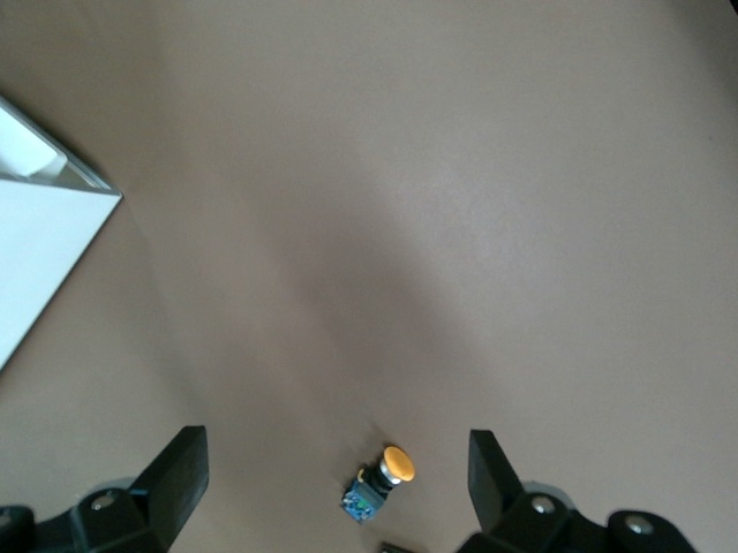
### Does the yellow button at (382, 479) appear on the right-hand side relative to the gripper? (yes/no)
Yes

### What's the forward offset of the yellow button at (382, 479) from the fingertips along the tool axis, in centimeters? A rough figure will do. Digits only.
27

